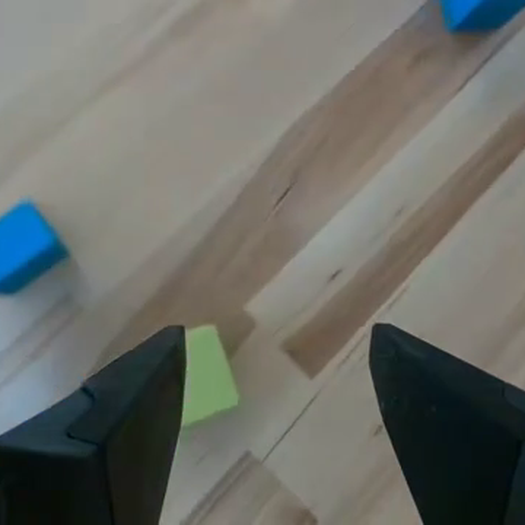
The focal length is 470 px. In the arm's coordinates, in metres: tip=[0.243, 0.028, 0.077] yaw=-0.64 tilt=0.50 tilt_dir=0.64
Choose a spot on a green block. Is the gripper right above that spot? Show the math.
Green block: at (206, 378)
Spot straight below the gripper: (230, 339)
Error right in the picture: about -0.012 m
Error up in the picture: about -0.015 m
Picture right, in the arm's axes = (cos(yaw), sin(yaw)) = (cos(-0.64), sin(-0.64)) = (0.802, -0.597)
Picture up, in the arm's axes = (-sin(yaw), cos(yaw)) = (0.597, 0.802)
Move = error right * picture right + error up * picture up = -0.012 * (0.802, -0.597) + (-0.015) * (0.597, 0.802) = (-0.019, -0.005) m
New position = tip + move = (0.243, 0.028) + (-0.019, -0.005) = (0.224, 0.023) m
Length of the move = sqrt((-0.019)^2 + (-0.005)^2) = 0.01965 m
Lined up (within 0.02 m)? 0.01965 < 0.02, so yes
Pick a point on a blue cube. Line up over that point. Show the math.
Blue cube: at (16, 247)
Spot straight below the gripper: (230, 339)
Error right in the picture: about -0.082 m
Error up in the picture: about 0.033 m
Picture right, in the arm's axes = (cos(yaw), sin(yaw)) = (cos(-0.64), sin(-0.64)) = (0.802, -0.597)
Picture up, in the arm's axes = (-sin(yaw), cos(yaw)) = (0.597, 0.802)
Move = error right * picture right + error up * picture up = -0.082 * (0.802, -0.597) + 0.033 * (0.597, 0.802) = (-0.046, 0.075) m
New position = tip + move = (0.243, 0.028) + (-0.046, 0.075) = (0.197, 0.103) m
Length of the move = sqrt((-0.046)^2 + 0.075^2) = 0.088 m
Lined up to begin with (within 0.02 m)? 0.088 >= 0.02, so no
